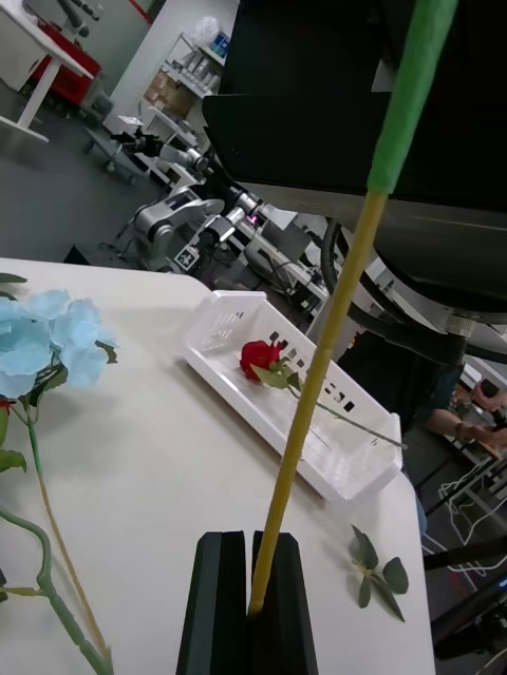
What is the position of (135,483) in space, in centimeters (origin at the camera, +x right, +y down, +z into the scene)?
(-10.9, 13.8, 39.0)

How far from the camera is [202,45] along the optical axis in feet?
19.07

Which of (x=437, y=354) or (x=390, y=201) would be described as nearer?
(x=390, y=201)

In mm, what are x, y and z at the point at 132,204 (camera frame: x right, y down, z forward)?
(-1262, -1428, 4395)

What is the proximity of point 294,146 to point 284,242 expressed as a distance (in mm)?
3082

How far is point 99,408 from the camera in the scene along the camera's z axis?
43.7 centimetres

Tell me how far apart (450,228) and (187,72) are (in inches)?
276.55

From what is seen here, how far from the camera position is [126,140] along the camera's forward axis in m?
1.88

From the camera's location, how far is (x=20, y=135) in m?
3.68

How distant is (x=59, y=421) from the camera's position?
387 mm

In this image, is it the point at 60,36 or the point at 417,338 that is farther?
the point at 60,36

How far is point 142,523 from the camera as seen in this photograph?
1.177 ft

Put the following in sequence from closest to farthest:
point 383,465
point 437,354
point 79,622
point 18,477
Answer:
1. point 437,354
2. point 79,622
3. point 18,477
4. point 383,465

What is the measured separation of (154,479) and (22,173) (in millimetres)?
3348

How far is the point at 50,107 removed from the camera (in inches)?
212.07

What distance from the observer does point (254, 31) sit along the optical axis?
0.10 m

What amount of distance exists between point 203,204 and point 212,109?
208.4 cm

